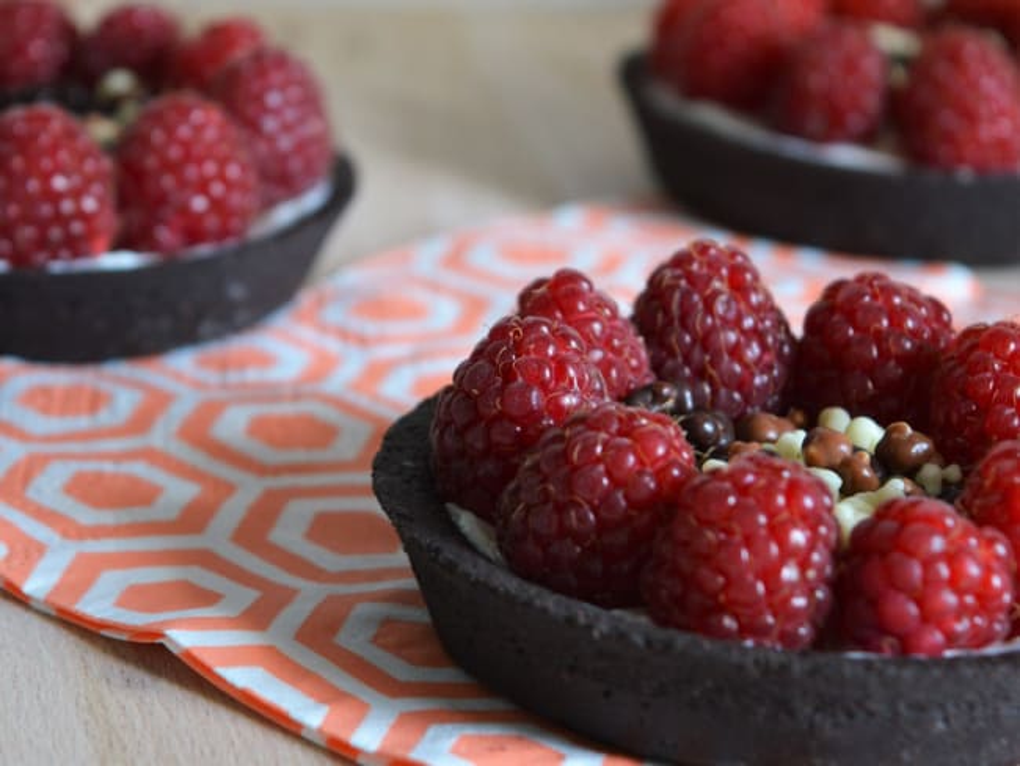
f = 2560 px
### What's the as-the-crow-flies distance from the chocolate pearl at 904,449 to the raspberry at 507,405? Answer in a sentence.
The segment joining the chocolate pearl at 904,449 and the raspberry at 507,405 has a length of 4.5 cm.

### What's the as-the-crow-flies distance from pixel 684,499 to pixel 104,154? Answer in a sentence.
The segment joining pixel 684,499 and pixel 104,154 has a length of 14.0 cm.

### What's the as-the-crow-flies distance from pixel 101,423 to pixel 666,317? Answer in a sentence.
The segment joining pixel 101,423 and pixel 666,317 has a length of 9.3 cm.

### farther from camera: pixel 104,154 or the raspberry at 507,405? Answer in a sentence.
Depth comparison of pixel 104,154 and the raspberry at 507,405: the farther is pixel 104,154.

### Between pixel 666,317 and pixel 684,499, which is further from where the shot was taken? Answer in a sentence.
Of the pair pixel 684,499 and pixel 666,317, the one farther out is pixel 666,317.

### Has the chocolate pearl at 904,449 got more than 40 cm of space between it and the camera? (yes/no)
No.

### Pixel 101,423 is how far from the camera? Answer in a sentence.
The distance between the lens and pixel 101,423 is 35.9 cm.

